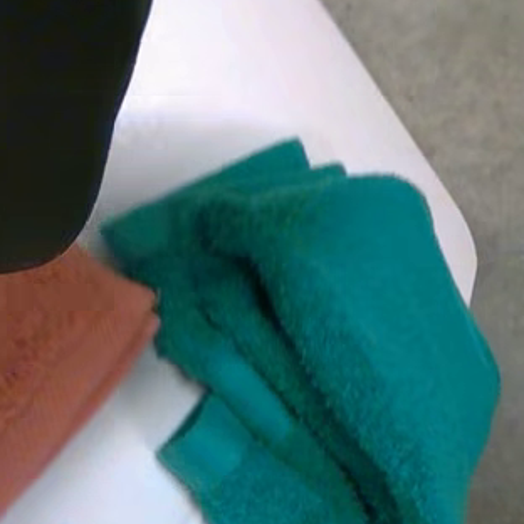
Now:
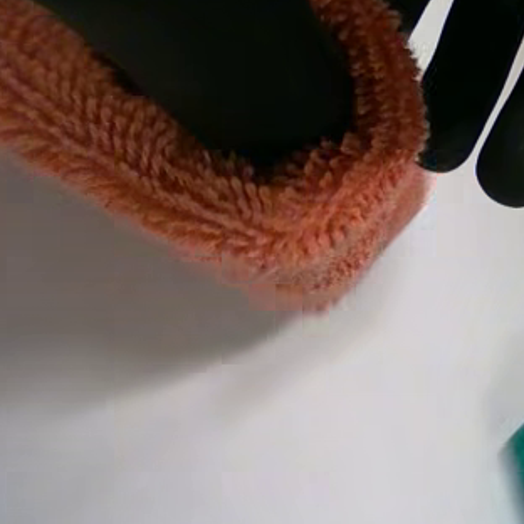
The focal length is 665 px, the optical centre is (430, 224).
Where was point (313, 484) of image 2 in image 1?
out of view
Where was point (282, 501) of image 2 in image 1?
out of view
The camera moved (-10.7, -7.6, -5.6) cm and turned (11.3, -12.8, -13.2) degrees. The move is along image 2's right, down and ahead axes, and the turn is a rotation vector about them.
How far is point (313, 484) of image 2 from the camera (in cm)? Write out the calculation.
In image 1: out of view, so can't triangulate
Depth ≈ 21.2 cm
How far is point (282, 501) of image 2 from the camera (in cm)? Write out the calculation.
In image 1: out of view, so can't triangulate
Depth ≈ 20.0 cm
